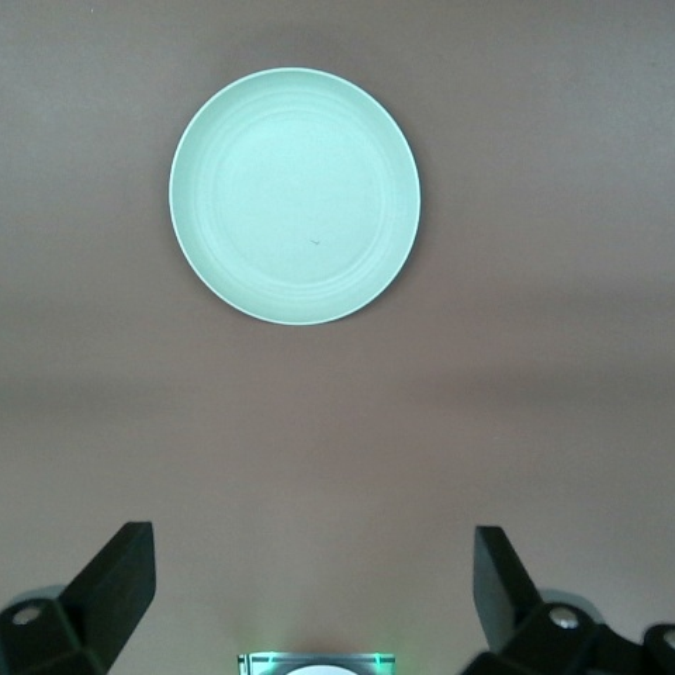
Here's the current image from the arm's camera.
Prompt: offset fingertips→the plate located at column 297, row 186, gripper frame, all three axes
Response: Move the gripper 1.5 inches left, 6.3 inches up and 14.2 inches forward.

